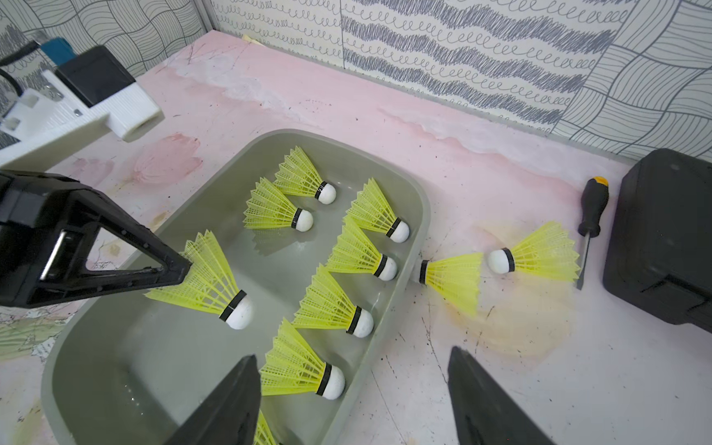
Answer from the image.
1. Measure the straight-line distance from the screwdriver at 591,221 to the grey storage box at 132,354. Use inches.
Somewhere around 21 in.
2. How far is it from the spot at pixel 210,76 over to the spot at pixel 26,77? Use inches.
They're about 11 in apart.
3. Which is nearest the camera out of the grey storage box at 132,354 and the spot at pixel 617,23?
The closer one is the grey storage box at 132,354.
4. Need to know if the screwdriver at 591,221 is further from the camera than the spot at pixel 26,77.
No.
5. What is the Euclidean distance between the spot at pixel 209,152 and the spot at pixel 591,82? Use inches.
It comes to 23 in.
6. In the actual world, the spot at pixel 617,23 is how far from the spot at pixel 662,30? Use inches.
About 2 in apart.
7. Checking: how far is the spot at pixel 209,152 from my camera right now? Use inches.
17 in or so.
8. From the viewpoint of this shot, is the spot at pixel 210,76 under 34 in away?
Yes.
